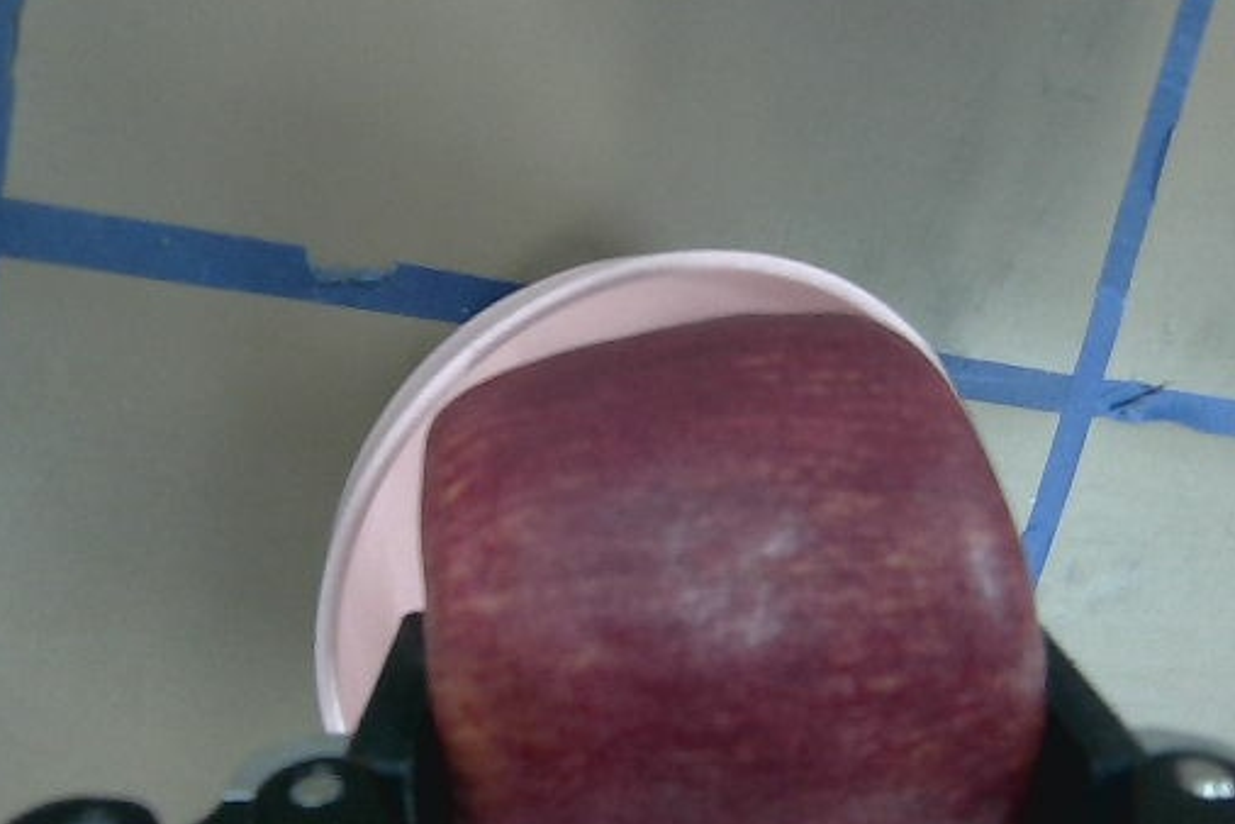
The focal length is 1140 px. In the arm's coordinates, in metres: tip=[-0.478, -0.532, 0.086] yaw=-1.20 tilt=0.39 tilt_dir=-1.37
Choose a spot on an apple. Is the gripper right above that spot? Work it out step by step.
Apple: pixel (736, 627)
Going straight down, the gripper lands at: (715, 667)
Gap right in the picture ≈ -0.012 m
Gap up in the picture ≈ 0.023 m
Picture right, in the arm's axes = (cos(yaw), sin(yaw)) = (cos(-1.20), sin(-1.20)) = (0.362, -0.932)
Picture up, in the arm's axes = (-sin(yaw), cos(yaw)) = (0.932, 0.362)
Move = gap right · picture right + gap up · picture up = -0.012 · (0.362, -0.932) + 0.023 · (0.932, 0.362) = (0.017, 0.020) m
Target = tip + move = (-0.478, -0.532) + (0.017, 0.020) = (-0.461, -0.512) m
Length of the move = √(0.017² + 0.020²) = 0.026 m
Lined up (within 0.02 m)? 0.026 ≥ 0.02, so no
